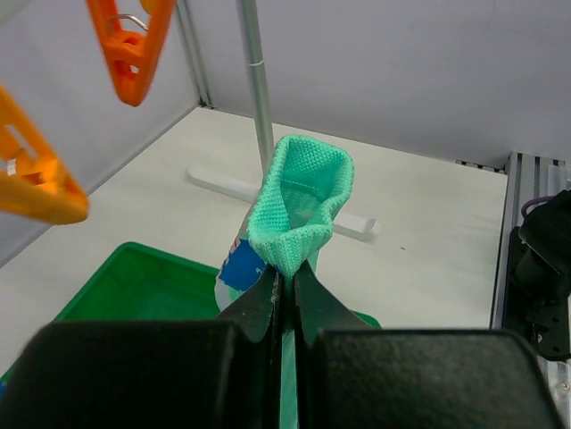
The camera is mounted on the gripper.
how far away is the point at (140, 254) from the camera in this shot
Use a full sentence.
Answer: The point at (140, 254) appears at a camera distance of 48.6 centimeters.
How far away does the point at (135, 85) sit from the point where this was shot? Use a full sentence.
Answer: The point at (135, 85) appears at a camera distance of 14.6 centimeters.
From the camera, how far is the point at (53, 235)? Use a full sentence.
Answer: From the look of it, the point at (53, 235) is 59.7 centimeters from the camera.
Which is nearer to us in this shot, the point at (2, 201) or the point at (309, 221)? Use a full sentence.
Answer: Comparing the point at (2, 201) and the point at (309, 221), the smaller distance from the camera belongs to the point at (2, 201).
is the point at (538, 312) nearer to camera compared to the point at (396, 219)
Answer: yes
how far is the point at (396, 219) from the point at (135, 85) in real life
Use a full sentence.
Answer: The real-world distance between the point at (135, 85) and the point at (396, 219) is approximately 49.5 centimeters.
